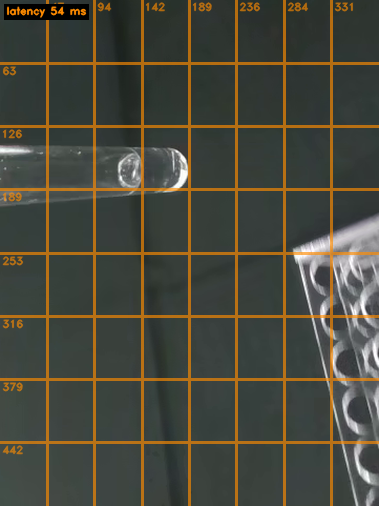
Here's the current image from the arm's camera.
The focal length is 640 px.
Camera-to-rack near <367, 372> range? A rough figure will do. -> Approximately 36 cm.
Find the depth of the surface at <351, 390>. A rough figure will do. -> Approximately 35 cm.
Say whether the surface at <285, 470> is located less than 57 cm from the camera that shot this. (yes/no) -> Yes.
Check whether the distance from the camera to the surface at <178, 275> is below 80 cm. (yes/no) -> Yes.
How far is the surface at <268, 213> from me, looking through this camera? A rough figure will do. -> Approximately 46 cm.
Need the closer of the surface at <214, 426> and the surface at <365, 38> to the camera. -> The surface at <365, 38>.
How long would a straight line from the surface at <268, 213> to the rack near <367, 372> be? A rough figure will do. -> Approximately 14 cm.
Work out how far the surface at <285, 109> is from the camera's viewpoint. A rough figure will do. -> Approximately 46 cm.
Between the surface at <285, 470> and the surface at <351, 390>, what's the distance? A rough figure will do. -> Approximately 12 cm.
